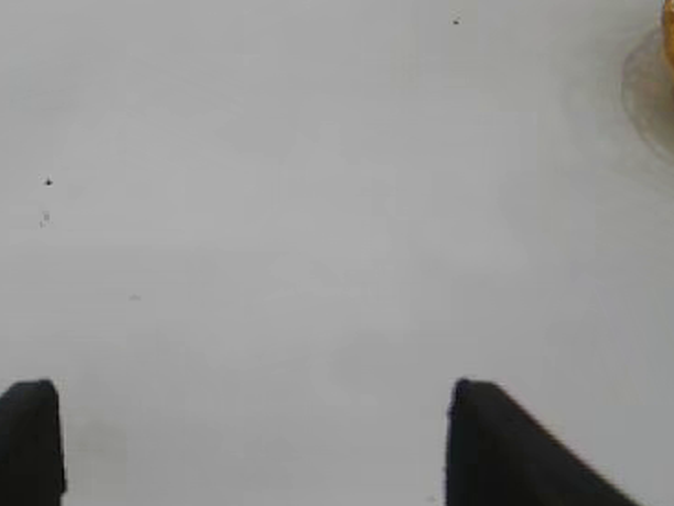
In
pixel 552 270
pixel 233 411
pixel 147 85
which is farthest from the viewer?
pixel 147 85

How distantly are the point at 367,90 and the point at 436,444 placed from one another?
18.0cm

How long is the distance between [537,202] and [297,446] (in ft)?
0.51

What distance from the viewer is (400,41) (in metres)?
0.48

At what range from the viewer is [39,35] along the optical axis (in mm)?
464

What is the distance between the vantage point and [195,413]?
36.0 cm

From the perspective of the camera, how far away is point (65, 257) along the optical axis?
1.292ft

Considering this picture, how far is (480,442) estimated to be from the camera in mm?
110

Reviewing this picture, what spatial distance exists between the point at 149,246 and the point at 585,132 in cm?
20.8

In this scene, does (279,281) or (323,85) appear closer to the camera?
(279,281)

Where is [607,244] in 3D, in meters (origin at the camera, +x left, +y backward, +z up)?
(-0.114, -0.416, 0.004)

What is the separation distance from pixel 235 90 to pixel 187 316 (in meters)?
0.12

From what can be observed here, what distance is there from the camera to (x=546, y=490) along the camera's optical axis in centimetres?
9.6

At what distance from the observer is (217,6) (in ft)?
1.59

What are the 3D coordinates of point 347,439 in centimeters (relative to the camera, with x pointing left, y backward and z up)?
(-0.4, -36.0, -7.0)

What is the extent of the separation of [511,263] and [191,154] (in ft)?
0.49

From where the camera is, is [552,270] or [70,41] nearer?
[552,270]

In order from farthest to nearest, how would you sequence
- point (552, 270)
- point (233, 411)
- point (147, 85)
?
point (147, 85) → point (552, 270) → point (233, 411)

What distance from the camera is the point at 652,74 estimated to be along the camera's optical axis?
475mm

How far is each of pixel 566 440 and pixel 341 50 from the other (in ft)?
0.71

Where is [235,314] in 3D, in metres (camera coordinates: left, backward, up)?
(0.042, -0.385, -0.025)

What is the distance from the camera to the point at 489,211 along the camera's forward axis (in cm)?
42.3
